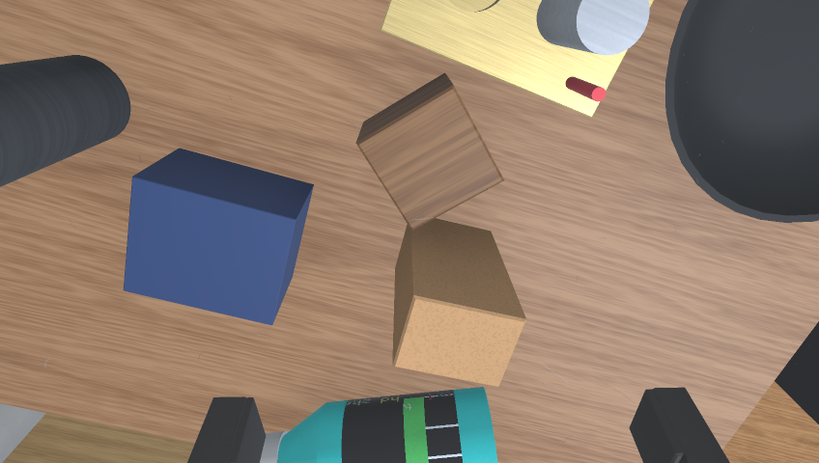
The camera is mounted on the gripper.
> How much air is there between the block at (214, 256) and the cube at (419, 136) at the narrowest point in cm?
approx. 3.3 cm
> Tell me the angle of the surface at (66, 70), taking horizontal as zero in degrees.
approx. 90 degrees
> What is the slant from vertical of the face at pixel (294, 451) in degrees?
approx. 24 degrees
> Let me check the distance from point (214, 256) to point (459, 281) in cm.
approx. 9.0 cm
